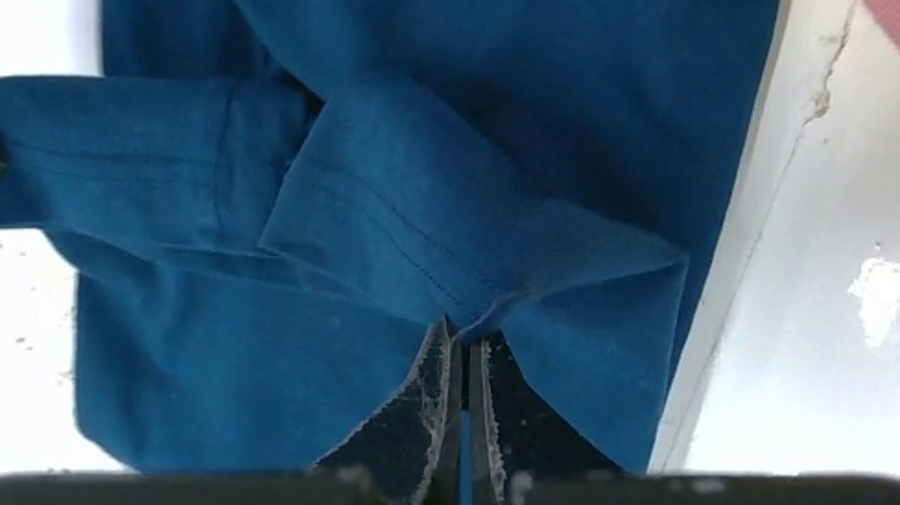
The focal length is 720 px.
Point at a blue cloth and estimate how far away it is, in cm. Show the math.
Position in the image: (438, 45)
Edge pixels: (0, 134), (744, 134)
Span in the image = 744 - 0 = 744 px
Actual span: about 20.5 cm
Depth = focal length * actual span / span in the image = 720 * 20.5 / 744 = 19.8 cm
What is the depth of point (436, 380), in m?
0.110
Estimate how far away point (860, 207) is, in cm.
18.1
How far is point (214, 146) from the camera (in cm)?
19.9
